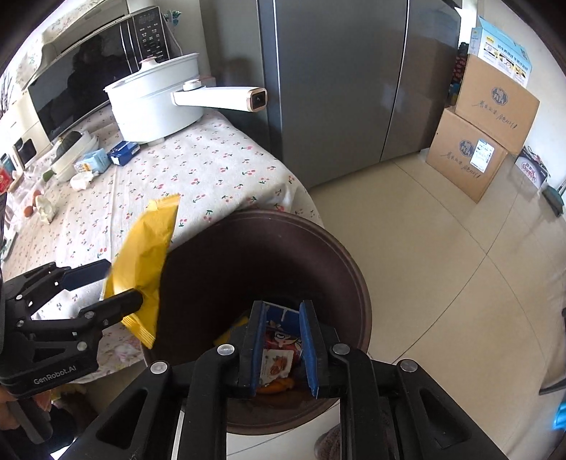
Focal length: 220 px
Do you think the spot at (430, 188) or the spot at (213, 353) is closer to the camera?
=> spot at (213, 353)
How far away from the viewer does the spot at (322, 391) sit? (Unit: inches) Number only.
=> 2.3
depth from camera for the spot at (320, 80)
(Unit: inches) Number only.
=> 16.1
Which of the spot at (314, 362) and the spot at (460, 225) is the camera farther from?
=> spot at (460, 225)
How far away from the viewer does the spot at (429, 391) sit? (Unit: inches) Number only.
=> 1.8
